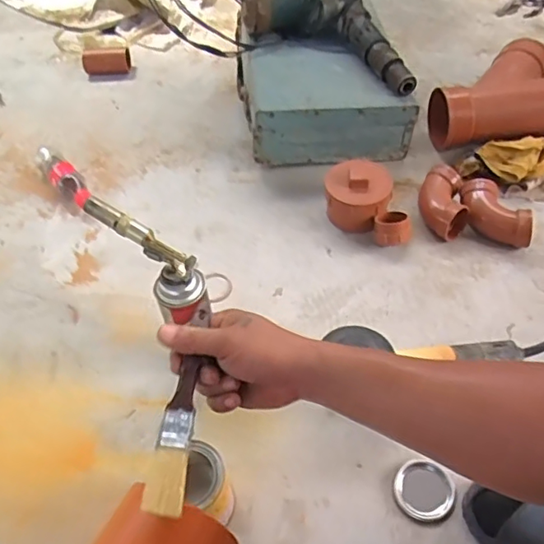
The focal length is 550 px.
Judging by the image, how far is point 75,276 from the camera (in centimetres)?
91.4

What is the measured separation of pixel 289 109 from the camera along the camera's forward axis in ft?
3.09

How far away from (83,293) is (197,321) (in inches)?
18.45

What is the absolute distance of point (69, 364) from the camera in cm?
80.7

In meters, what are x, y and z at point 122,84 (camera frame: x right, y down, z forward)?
(-0.337, -0.422, 1.257)

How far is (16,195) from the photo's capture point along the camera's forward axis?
1.04 m

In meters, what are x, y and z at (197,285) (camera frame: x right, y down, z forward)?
(-0.094, 0.017, 0.693)

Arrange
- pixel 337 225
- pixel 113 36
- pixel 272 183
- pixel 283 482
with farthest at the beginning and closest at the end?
pixel 113 36
pixel 272 183
pixel 337 225
pixel 283 482

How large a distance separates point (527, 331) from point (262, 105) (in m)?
0.56

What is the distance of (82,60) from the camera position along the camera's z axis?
130.5 centimetres

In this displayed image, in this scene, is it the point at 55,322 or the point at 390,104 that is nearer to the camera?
the point at 55,322

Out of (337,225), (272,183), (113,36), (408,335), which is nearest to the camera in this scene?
(408,335)

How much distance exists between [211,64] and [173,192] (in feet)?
1.42

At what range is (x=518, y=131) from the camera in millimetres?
1002

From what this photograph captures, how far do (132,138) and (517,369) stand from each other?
925 mm

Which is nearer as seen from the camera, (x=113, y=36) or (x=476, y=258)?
(x=476, y=258)

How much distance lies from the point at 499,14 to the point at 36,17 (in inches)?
45.58

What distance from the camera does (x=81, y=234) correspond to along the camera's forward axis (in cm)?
95.6

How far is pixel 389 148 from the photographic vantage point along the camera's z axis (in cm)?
101.8

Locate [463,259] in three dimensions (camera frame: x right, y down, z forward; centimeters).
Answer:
(30.6, -2.0, 87.5)

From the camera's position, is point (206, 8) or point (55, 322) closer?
point (55, 322)

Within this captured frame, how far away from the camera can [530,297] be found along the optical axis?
0.82 meters

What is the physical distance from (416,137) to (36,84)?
858 mm
